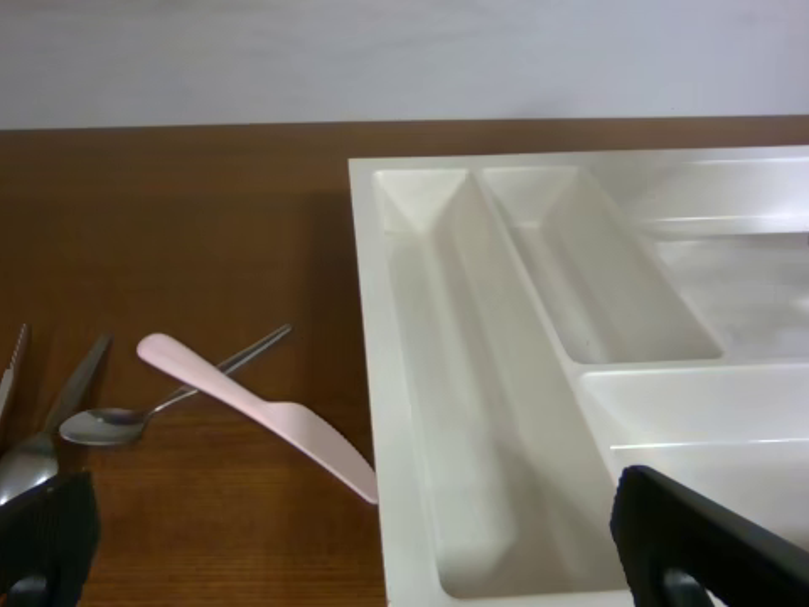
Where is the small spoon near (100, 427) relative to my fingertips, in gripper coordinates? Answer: left 13.2 centimetres, down 10.7 centimetres, forward 15.2 centimetres
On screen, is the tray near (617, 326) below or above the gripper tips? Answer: above
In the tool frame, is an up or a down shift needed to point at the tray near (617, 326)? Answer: down
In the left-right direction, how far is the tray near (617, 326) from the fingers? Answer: right 16.3 centimetres
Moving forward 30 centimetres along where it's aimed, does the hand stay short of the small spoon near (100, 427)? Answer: nope
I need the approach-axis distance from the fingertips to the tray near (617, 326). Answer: roughly 23.1 centimetres
